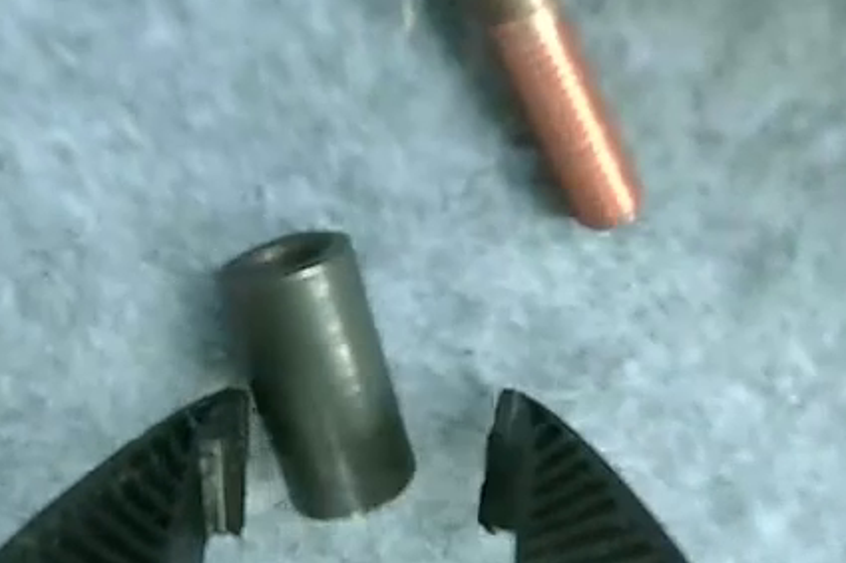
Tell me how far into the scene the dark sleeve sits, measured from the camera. Depth: 11cm.
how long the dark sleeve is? I'd say 4cm.
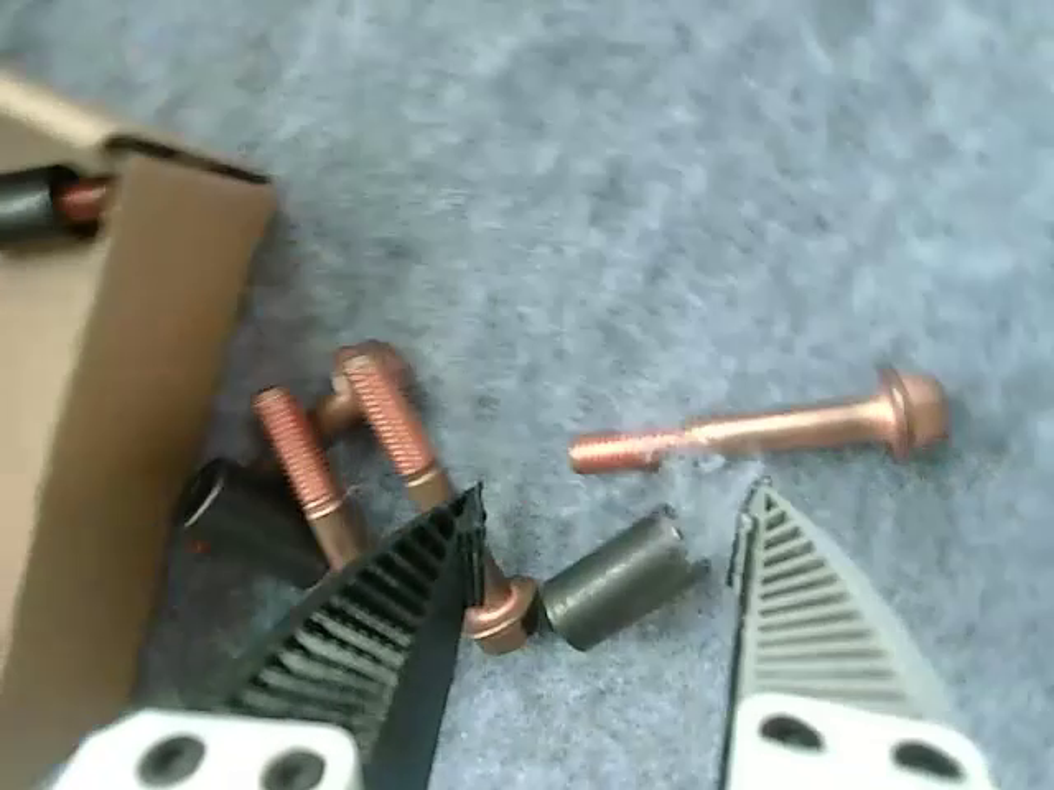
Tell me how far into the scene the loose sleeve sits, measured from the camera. Depth: 16cm.
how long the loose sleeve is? I'd say 4cm.
